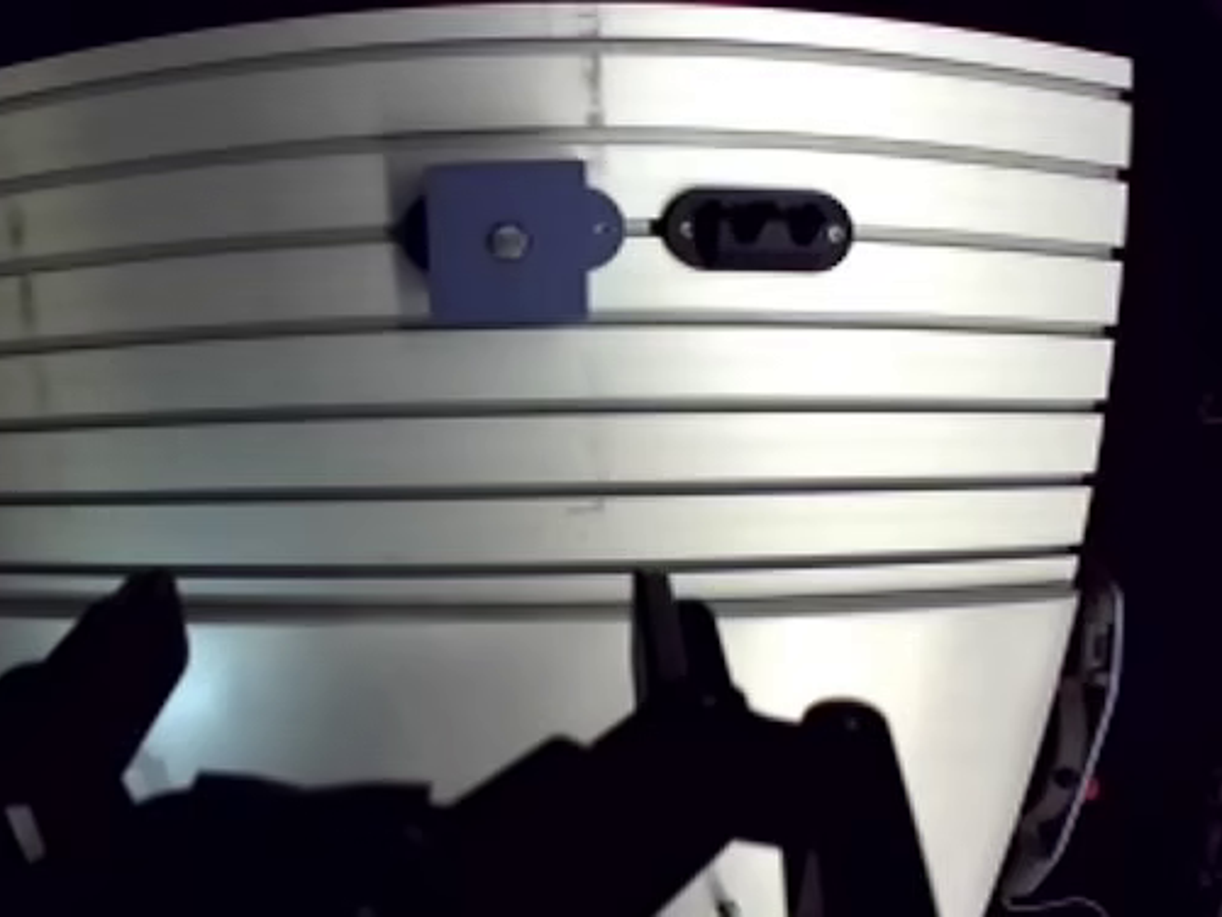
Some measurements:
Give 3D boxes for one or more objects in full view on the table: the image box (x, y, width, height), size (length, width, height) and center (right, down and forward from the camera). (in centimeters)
blue square block: [424, 161, 200, 166]; [9.4, 7.6, 7.1]; [-4.0, -11.1, 45.8] cm

